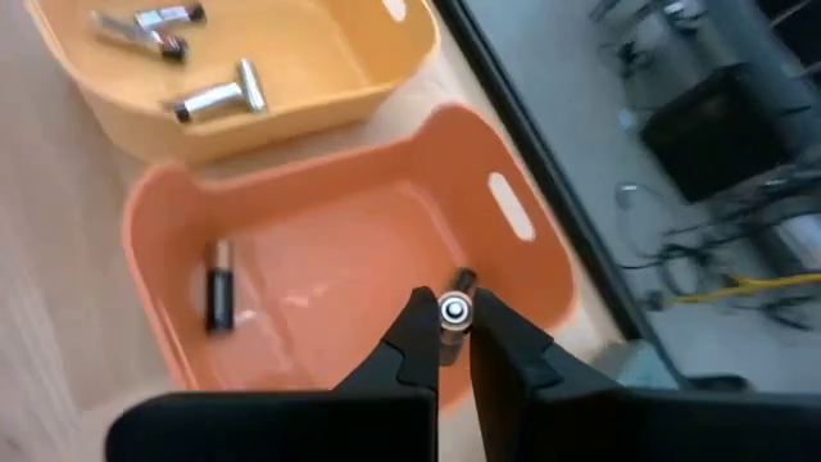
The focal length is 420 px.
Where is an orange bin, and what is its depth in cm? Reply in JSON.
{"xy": [354, 226], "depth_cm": 27.2}
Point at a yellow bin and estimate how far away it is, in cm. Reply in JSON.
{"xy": [335, 50], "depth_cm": 31.7}
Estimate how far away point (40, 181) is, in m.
0.207
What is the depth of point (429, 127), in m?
0.255
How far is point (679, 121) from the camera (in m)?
2.101
